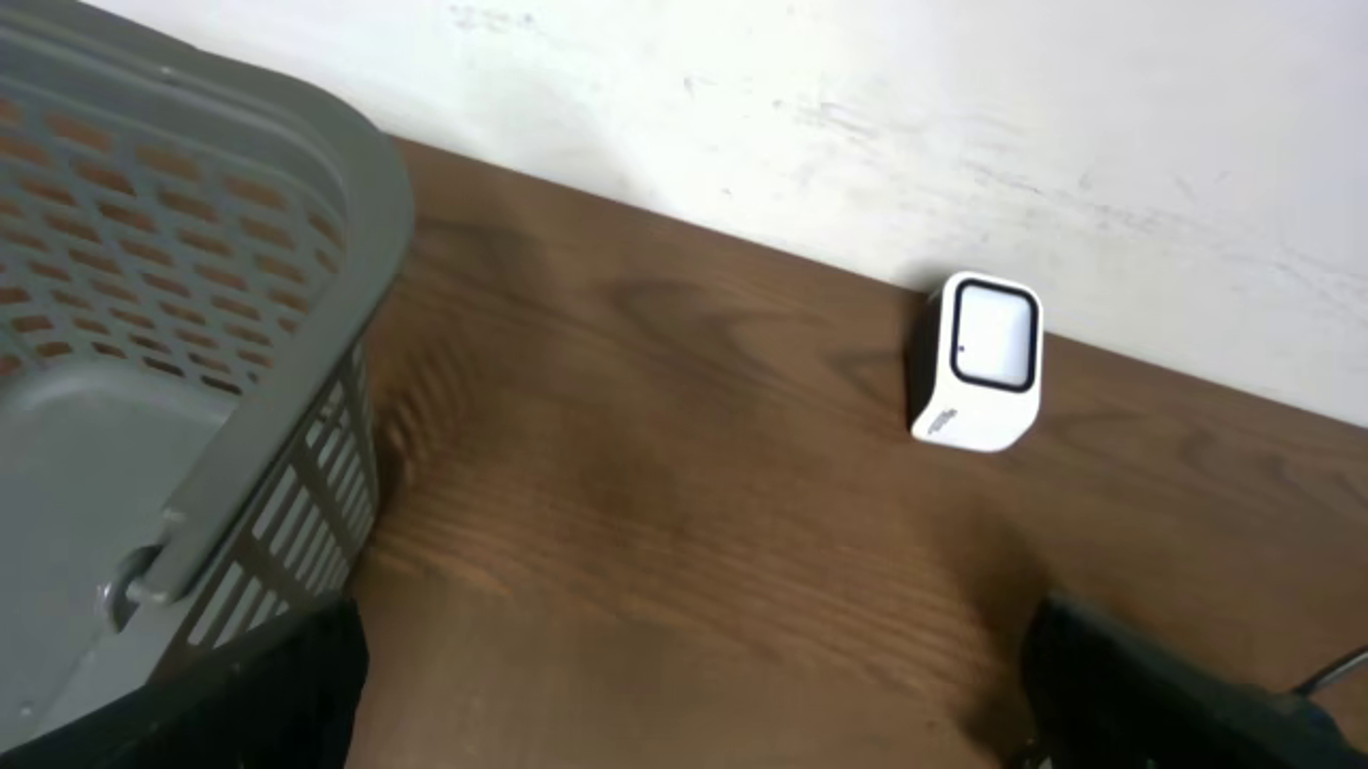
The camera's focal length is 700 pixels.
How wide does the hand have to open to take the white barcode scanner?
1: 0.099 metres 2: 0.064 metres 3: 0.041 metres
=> 1: 0.099 metres
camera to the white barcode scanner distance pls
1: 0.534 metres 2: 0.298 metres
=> 1: 0.534 metres
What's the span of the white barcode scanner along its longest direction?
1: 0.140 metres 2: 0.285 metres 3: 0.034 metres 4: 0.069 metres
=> 1: 0.140 metres
